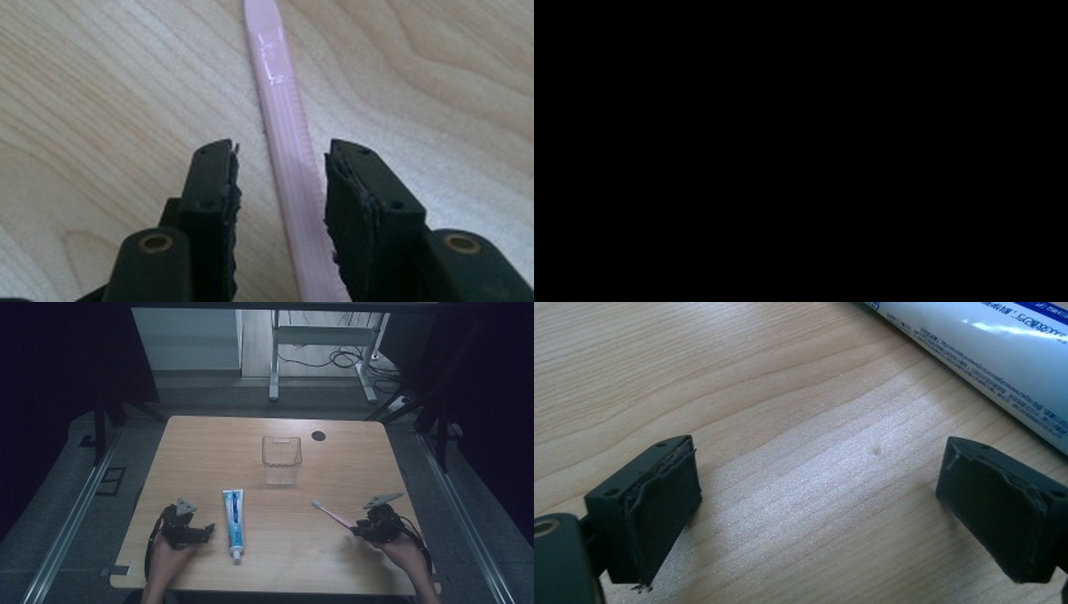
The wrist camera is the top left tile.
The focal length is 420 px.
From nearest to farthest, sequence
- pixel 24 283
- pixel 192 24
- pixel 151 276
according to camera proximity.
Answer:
pixel 151 276, pixel 24 283, pixel 192 24

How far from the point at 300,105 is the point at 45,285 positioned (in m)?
0.099

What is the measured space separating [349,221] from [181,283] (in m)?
0.040

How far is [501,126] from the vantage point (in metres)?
0.137

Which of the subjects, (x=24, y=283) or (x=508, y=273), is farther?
(x=24, y=283)

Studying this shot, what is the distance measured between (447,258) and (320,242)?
0.209 feet

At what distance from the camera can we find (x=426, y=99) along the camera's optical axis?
139mm

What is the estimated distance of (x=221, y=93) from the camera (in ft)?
0.462

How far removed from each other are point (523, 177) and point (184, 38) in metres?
0.118

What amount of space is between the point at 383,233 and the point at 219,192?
0.031 meters

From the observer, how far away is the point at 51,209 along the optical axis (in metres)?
0.132

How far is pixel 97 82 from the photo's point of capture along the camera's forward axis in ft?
0.468

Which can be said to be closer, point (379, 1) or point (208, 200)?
point (208, 200)

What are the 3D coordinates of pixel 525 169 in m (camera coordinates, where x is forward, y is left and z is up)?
(0.134, -0.080, -0.006)

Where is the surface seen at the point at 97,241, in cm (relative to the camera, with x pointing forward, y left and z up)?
(13.0, 5.4, -2.8)

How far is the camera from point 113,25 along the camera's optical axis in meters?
0.148

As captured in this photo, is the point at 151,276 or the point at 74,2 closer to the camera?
the point at 151,276

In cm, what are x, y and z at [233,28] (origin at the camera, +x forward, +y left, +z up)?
(14.7, 1.2, 4.3)

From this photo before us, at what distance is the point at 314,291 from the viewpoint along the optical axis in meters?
0.126

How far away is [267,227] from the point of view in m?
0.131

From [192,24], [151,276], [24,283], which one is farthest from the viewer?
[192,24]

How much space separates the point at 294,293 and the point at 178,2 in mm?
106

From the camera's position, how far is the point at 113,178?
13.4 cm
